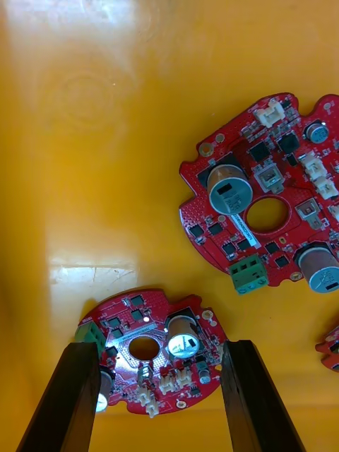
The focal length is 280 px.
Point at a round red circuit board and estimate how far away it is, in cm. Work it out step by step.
Location: (152, 353)
Edge pixels: (106, 368), (220, 325)
Span in the image = sqrt((220 - 106)^2 + (368 - 325)^2) = 122 px
Actual span ≈ 7.3 cm
Distance = focal length * actual span / span in the image = 280 * 7.3 / 122 = 16.8 cm
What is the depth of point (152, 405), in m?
0.17
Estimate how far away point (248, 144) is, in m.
0.11
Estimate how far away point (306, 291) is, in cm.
15.7
